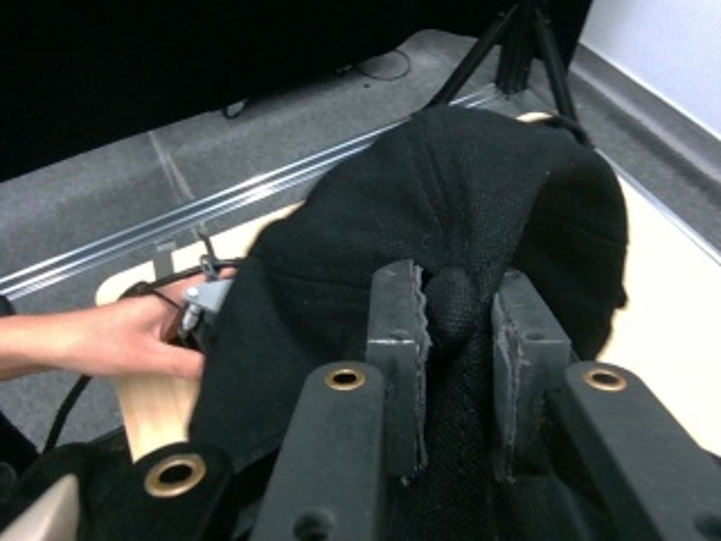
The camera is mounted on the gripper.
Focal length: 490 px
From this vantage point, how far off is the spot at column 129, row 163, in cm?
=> Depth: 158.5 centimetres.
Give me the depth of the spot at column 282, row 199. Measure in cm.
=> Estimated at 145.8 centimetres.
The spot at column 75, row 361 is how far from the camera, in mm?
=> Depth: 389 millimetres.
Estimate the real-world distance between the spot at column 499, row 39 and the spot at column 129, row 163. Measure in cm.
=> Straight line: 119.5 centimetres.
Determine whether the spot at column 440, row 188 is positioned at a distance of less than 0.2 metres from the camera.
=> yep
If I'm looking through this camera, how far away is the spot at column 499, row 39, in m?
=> 1.430 metres.
